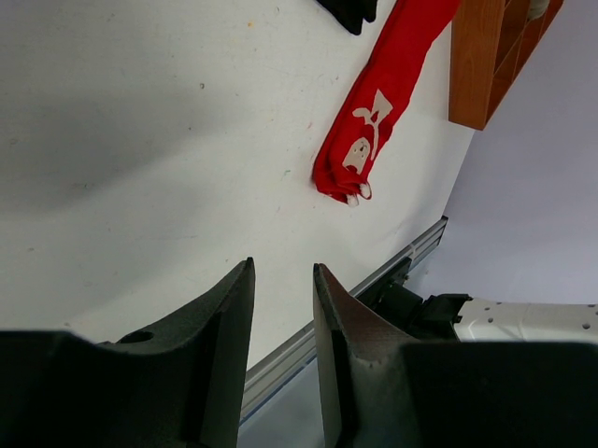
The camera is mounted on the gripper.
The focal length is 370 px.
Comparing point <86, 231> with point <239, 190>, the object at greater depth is point <239, 190>.
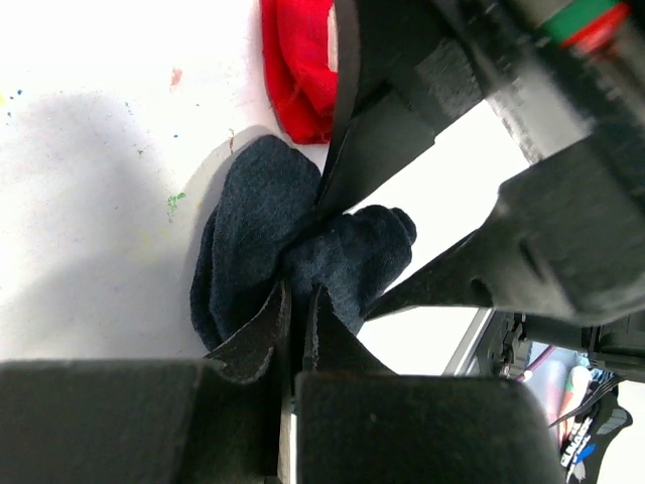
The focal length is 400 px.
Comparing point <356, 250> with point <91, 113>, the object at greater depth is point <356, 250>.
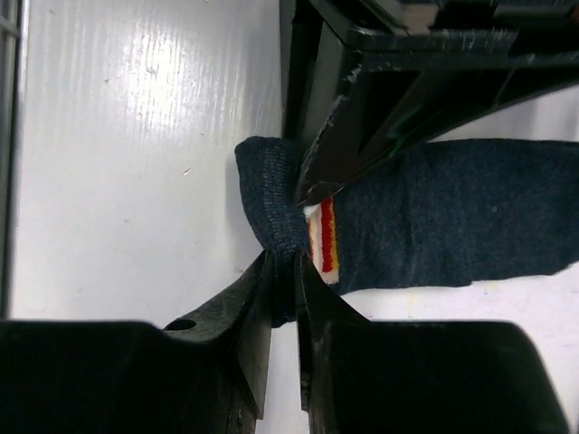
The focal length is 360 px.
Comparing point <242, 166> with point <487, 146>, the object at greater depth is point <487, 146>.
